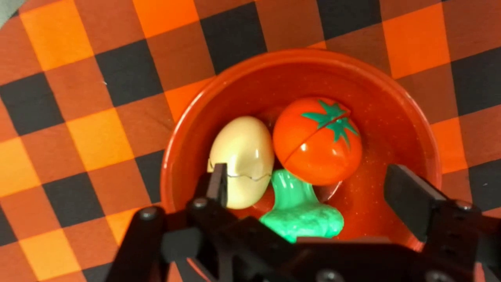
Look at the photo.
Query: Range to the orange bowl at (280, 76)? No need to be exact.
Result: 18 cm
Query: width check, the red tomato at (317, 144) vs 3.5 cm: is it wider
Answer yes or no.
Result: yes
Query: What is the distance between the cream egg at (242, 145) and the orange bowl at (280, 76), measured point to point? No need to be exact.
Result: 5 cm
